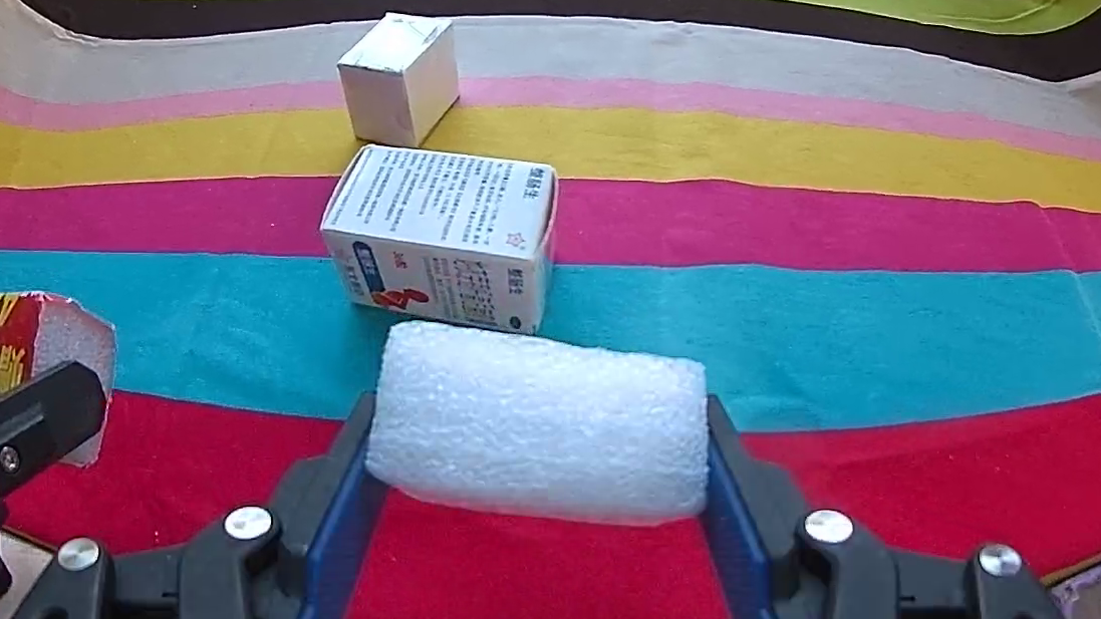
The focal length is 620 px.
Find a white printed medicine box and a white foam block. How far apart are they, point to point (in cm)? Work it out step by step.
White printed medicine box: pixel (434, 236), depth ≈ 17.0 cm
White foam block: pixel (484, 421), depth ≈ 9.6 cm
Difference across the image ≈ 3.7 cm
Depth difference = 17.0 − 9.6 = 7.4 cm
Total distance = √(difference across the image² + depth difference²) = √(3.7² + 7.4²) = 8.3 cm
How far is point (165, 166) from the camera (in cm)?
25.0
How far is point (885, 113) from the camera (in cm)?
27.1
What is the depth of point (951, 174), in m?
0.246
